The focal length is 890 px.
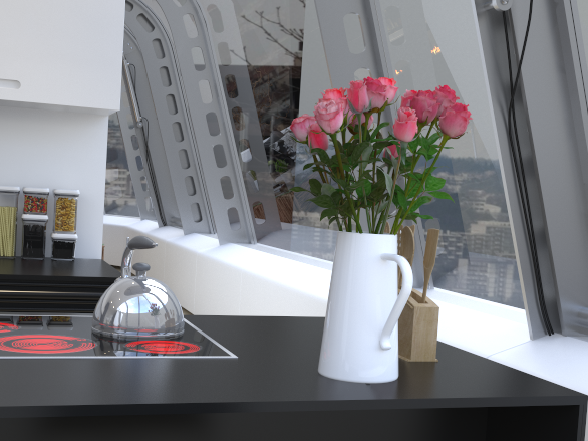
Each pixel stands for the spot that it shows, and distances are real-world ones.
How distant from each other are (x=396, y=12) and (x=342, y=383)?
3.21 meters

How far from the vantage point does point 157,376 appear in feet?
5.41

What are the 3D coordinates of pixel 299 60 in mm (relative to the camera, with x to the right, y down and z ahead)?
(37, -1073, 6026)

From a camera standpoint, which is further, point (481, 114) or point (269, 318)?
point (481, 114)

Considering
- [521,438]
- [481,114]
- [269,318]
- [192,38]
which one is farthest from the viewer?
[192,38]

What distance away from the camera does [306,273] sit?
5.89 metres

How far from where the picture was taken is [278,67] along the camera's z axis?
6.46 metres

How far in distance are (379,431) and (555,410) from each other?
0.38m

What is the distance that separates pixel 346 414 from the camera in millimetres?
1906

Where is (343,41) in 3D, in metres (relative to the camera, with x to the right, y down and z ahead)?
(0.27, -0.95, 4.78)

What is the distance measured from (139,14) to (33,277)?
6694mm

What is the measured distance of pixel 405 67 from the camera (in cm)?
461

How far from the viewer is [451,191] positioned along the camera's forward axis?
4.46 metres

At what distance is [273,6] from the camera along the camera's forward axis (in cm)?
626

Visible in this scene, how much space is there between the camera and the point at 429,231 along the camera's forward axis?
2031 mm

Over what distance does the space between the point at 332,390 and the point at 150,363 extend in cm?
39

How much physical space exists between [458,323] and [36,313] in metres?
2.13

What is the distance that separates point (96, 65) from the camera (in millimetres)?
3762

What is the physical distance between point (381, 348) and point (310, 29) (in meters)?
4.27

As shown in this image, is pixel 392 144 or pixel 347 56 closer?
pixel 392 144

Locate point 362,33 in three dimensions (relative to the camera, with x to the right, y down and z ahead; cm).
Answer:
(37, -101, 483)

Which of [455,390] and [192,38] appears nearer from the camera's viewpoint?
[455,390]

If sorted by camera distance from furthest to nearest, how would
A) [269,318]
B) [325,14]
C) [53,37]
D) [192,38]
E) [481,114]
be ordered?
[192,38]
[325,14]
[481,114]
[53,37]
[269,318]
